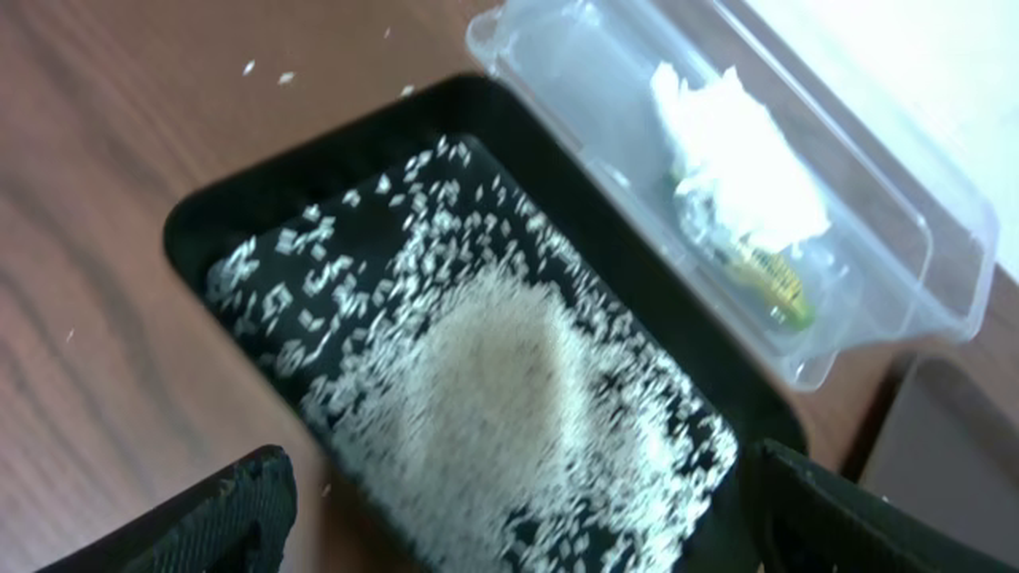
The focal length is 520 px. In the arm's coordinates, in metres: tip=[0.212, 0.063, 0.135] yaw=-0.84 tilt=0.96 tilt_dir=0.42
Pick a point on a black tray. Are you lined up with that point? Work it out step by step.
Black tray: at (242, 206)
Going straight down, the gripper lands at: (371, 500)
Offset right in the picture ~ -0.072 m
Offset up in the picture ~ 0.114 m
Picture right, in the arm's axes = (cos(yaw), sin(yaw)) = (cos(-0.84), sin(-0.84)) = (0.667, -0.745)
Picture up, in the arm's axes = (-sin(yaw), cos(yaw)) = (0.745, 0.667)
Move = offset right * picture right + offset up * picture up = -0.072 * (0.667, -0.745) + 0.114 * (0.745, 0.667) = (0.037, 0.130) m
Goal = tip + move = (0.212, 0.063) + (0.037, 0.130) = (0.249, 0.193) m
Distance to move = sqrt(0.037**2 + 0.130**2) = 0.135 m
Lined up (within 0.02 m)? 0.135 >= 0.02, so no
